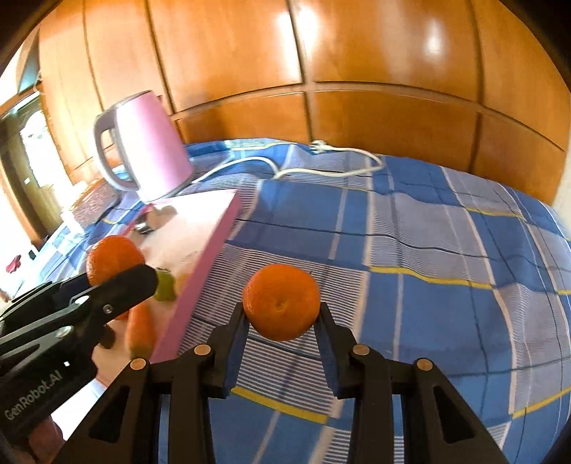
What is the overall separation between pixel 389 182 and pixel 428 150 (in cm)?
18.5

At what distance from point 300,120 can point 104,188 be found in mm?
560

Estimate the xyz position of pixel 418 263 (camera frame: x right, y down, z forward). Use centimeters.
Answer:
(15.4, 1.7, 21.0)

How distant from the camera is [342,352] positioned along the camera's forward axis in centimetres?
7.7

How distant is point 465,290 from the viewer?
0.170m

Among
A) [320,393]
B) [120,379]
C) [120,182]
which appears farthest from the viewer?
[120,182]

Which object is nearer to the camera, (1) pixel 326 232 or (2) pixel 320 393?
(2) pixel 320 393

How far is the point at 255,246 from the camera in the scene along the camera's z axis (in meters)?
0.269

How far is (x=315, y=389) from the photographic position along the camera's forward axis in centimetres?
14.0

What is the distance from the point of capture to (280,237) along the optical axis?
27.5 cm

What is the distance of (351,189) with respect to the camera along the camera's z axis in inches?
12.45

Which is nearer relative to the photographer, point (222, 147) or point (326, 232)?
point (326, 232)

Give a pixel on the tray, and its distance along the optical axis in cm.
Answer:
(213, 235), 24.7 cm

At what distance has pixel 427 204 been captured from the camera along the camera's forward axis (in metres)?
0.277

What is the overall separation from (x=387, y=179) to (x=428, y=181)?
0.088 m

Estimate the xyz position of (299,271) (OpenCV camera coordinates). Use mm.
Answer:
(10, 11, 110)

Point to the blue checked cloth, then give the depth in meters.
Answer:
(428,242), 0.228 meters

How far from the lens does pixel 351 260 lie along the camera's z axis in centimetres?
23.2

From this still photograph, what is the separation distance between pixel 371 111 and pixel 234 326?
0.466m
